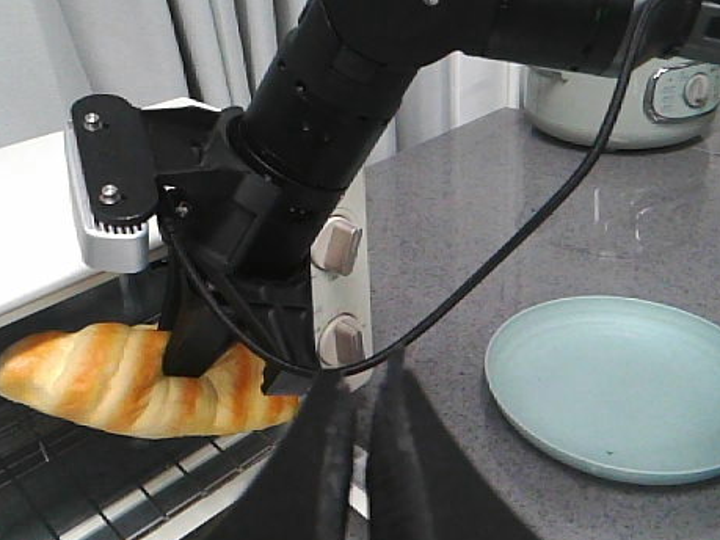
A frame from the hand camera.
viewer distance to the spot at pixel (x=214, y=105): 0.793 m
distance the spot at pixel (x=438, y=18) to the spot at pixel (x=712, y=435): 0.386 m
dist the spot at pixel (x=290, y=79) to the spot at pixel (x=193, y=369): 0.159 m
the spot at pixel (x=361, y=245) → the spot at pixel (x=214, y=105) length: 0.362 m
